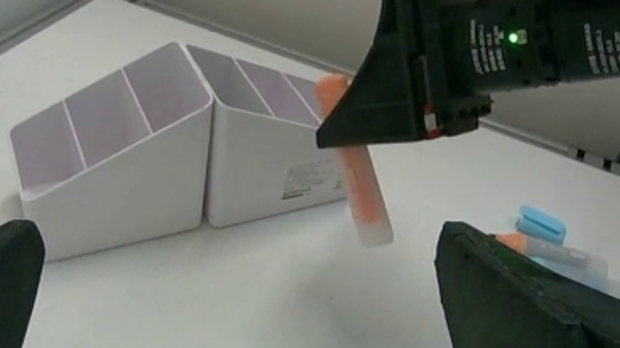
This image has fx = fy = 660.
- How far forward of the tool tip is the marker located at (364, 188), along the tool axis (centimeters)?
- ~18 cm
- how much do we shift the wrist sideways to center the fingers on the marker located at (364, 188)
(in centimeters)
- Right by 7 cm
